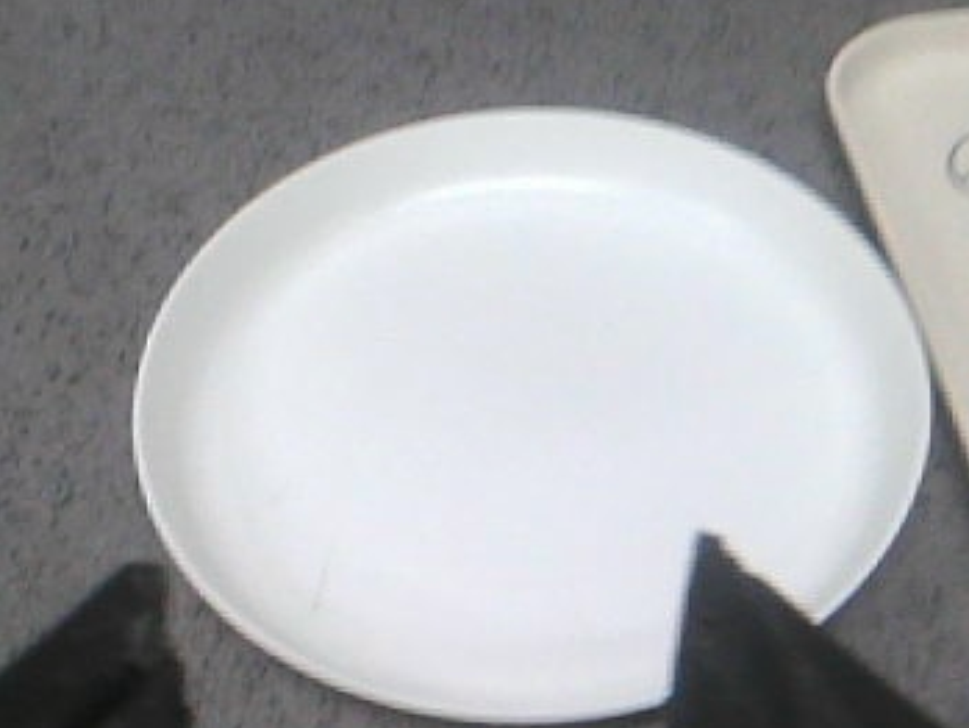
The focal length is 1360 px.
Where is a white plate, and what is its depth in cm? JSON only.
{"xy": [501, 354], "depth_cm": 34.8}
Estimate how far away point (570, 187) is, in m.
0.381
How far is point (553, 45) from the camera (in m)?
0.431
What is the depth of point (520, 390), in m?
0.340
